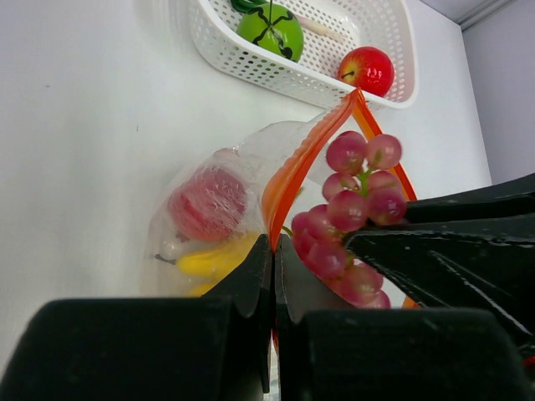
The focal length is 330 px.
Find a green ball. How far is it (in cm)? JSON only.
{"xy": [281, 38], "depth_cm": 36.6}
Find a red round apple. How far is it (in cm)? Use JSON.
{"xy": [366, 68], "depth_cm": 45.9}
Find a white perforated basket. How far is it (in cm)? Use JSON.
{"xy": [369, 22], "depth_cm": 55.5}
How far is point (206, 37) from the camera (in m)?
0.355
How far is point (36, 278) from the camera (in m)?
0.271
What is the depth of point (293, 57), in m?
0.384
